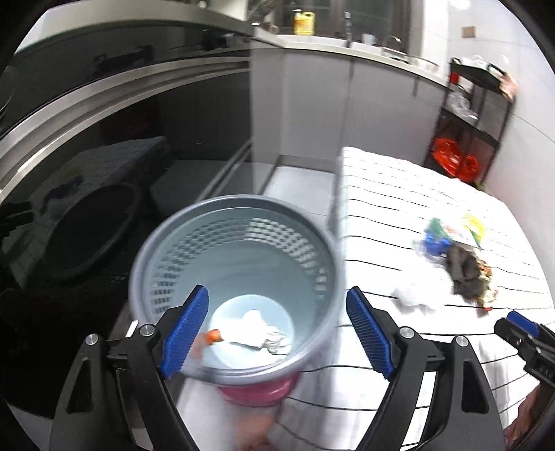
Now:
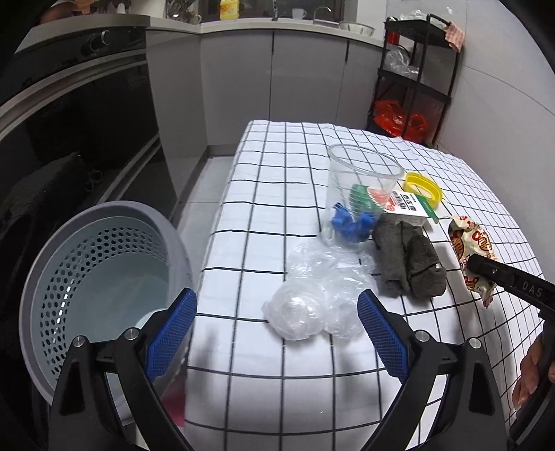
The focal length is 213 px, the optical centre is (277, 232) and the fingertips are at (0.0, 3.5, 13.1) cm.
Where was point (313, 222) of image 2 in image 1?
[409, 239]
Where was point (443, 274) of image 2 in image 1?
[484, 281]
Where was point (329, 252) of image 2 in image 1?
[421, 260]
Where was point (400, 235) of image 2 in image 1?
[460, 255]
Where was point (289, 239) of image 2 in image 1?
[396, 248]
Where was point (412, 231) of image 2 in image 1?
[467, 254]
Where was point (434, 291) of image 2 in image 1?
[478, 291]
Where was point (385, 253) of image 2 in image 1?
[453, 264]
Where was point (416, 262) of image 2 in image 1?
[469, 273]
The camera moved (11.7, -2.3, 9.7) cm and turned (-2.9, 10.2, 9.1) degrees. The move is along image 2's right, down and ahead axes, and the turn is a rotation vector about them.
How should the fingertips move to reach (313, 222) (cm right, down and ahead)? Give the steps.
In image 1: (409, 239)
Lens distortion: too large to triangulate
Depth ≈ 24.1 cm
Right of the camera = (x - centre x) * depth / focal length = (313 - 277) * 24.1 / 213 = 4.1 cm
Down from the camera = (y - centre y) * depth / focal length = (222 - 232) * 24.1 / 213 = -1.1 cm
Offset = (right, down, depth) - fingertips = (4.1, -1.1, 24.1) - (0.0, 3.5, 13.1) = (4.1, -4.6, 11.0) cm
Between the fingers? no
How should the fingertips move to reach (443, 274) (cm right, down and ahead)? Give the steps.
In image 1: (484, 281)
Lens distortion: noticeable, but triangulation still works here
Without the rotation = (484, 281) rotated by (2.9, -10.2, -9.1) degrees = (423, 238)
Parallax in y = 238 - 274 = -36 px
Pixels from centre = 238 - 232 = 6 px
Depth = (focal length * move down - pixels from centre * move ahead) / parallax = (213 * (-2.3) - 6 * 9.7) / (-36) = (-489.9 - 58.2) / (-36) = -548.1 / (-36) = 15.2 cm
Right of the camera ≈ 15.6 cm
Down from the camera ≈ 4.0 cm
Offset = (right, down, depth) - fingertips = (15.6, 4.0, 15.2) - (0.0, 3.5, 13.1) = (15.6, 0.5, 2.1) cm
Between the fingers? no
